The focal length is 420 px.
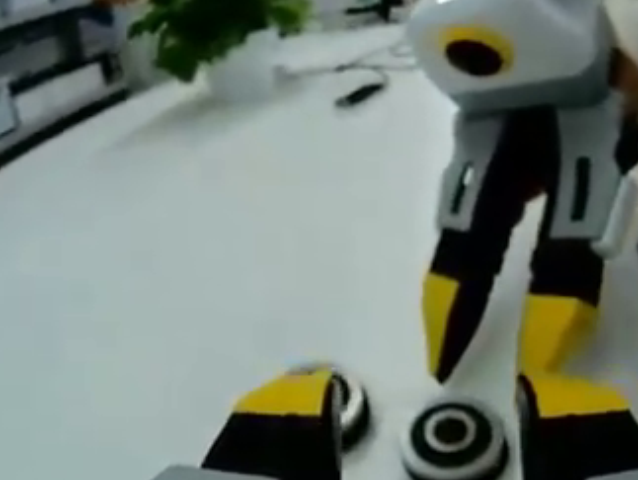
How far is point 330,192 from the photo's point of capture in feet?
1.25

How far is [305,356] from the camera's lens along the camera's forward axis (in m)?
0.22

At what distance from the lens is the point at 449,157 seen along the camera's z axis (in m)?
0.40

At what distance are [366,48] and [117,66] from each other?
2216 mm

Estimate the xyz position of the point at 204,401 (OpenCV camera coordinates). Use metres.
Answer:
(-0.065, 0.087, 0.209)

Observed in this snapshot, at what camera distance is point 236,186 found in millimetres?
435

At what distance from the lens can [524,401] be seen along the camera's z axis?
3.61 inches

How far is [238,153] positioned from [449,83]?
0.40 meters

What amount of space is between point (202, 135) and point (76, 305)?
0.40 metres

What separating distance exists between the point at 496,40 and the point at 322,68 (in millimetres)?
870

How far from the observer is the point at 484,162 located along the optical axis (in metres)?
0.18

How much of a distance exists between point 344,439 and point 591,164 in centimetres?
15.3

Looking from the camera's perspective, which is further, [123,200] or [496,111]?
[123,200]

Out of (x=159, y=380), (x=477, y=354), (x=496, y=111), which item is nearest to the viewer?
(x=496, y=111)

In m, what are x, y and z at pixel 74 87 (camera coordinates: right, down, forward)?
(-1.568, -0.829, 2.154)

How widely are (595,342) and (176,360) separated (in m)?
0.23

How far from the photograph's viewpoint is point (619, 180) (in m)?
0.12

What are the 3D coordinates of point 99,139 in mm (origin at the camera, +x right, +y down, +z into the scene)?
(-488, -192, 808)

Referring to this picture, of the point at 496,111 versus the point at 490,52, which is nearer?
the point at 490,52

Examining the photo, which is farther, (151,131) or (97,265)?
(151,131)

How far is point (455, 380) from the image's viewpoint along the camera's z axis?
0.19 metres

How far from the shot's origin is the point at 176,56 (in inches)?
27.78

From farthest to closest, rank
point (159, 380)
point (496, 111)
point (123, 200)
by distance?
1. point (123, 200)
2. point (159, 380)
3. point (496, 111)
